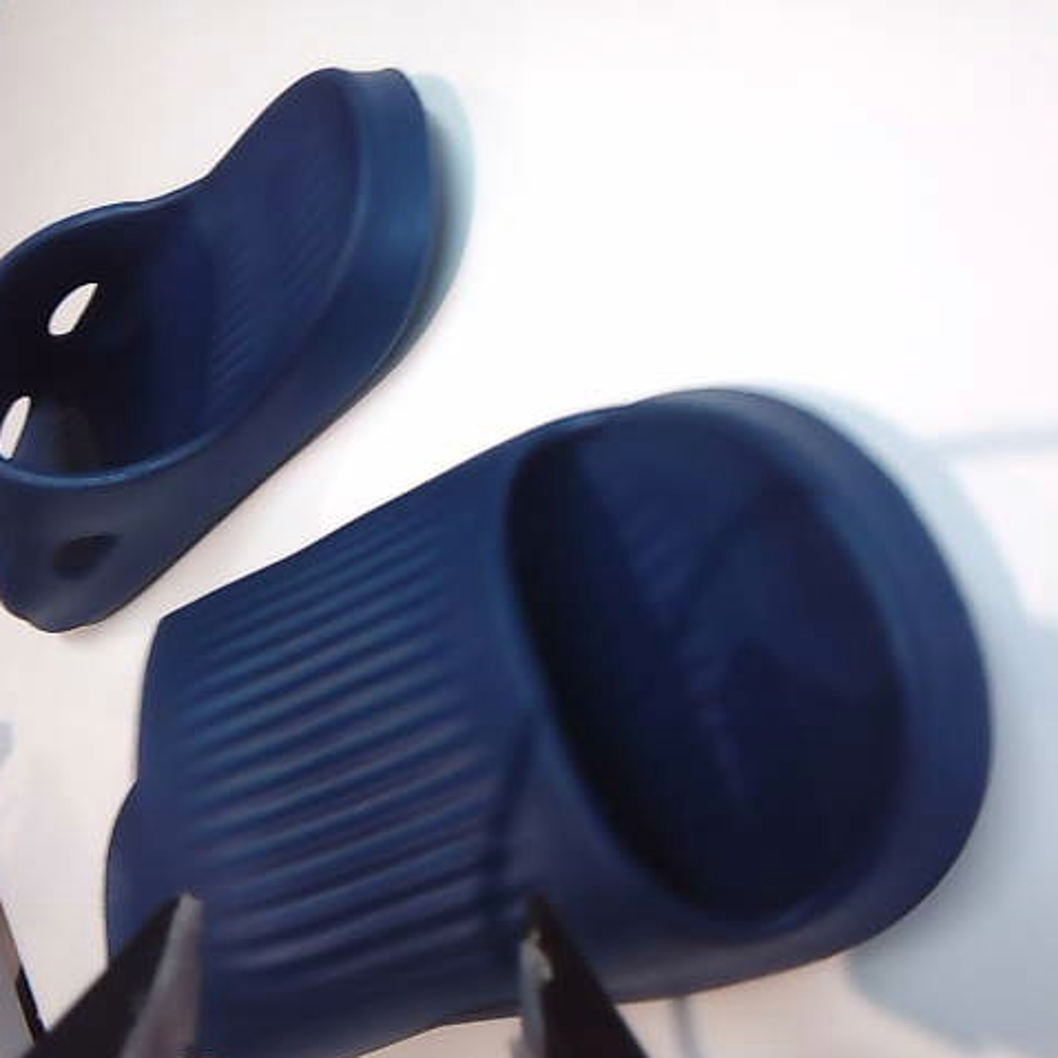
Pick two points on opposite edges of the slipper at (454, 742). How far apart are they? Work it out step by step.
Actual span ~ 16.0 cm
Edges: (121, 817), (970, 628)
Span in the image = sqrt((970 - 121)**2 + (817 - 628)**2) = 870 px
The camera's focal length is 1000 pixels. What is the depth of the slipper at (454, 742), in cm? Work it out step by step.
Depth = focal length * actual span / span in the image = 1000 * 16.0 / 870 = 18.4 cm
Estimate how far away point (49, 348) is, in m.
0.402
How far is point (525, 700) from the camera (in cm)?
16.9
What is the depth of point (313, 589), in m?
0.203
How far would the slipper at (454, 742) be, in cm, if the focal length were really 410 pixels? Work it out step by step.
Depth = focal length * actual span / span in the image = 410 * 16.0 / 870 = 7.5 cm
